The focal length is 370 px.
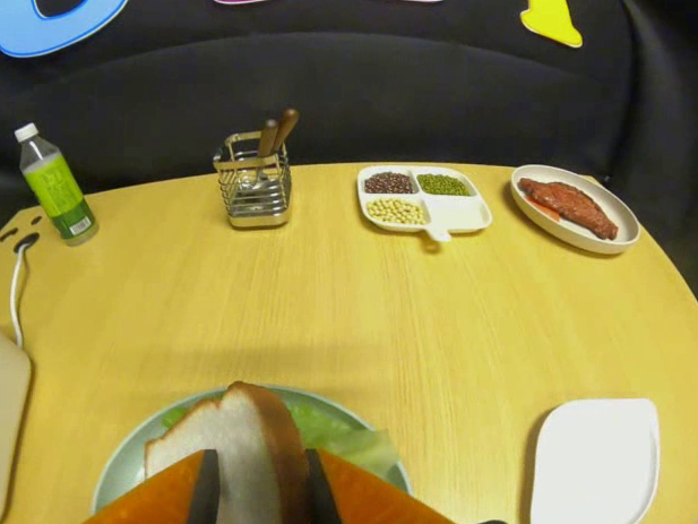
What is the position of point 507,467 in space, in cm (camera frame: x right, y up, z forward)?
(12.5, -15.8, 20.9)

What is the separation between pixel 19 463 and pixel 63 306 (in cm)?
22.4

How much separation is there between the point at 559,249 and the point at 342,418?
1.162 feet

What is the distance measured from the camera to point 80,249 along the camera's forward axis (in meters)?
0.43

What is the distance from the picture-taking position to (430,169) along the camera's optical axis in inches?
20.83

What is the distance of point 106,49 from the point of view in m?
0.41

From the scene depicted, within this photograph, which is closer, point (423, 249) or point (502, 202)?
point (423, 249)

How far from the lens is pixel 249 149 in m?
0.47

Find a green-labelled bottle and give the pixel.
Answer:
(54, 185)

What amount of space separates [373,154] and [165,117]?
0.36 metres

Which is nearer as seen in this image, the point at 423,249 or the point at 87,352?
the point at 87,352

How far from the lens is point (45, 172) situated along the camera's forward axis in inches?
14.21

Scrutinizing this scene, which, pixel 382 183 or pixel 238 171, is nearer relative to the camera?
pixel 238 171

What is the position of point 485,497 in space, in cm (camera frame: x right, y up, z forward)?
(10.6, -17.3, 19.1)

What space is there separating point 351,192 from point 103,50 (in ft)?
1.61

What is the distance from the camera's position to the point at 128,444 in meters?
0.18

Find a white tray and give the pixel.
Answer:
(593, 472)

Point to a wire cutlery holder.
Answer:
(253, 185)

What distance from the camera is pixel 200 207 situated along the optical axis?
49.6 centimetres

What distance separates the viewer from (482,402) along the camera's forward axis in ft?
0.84
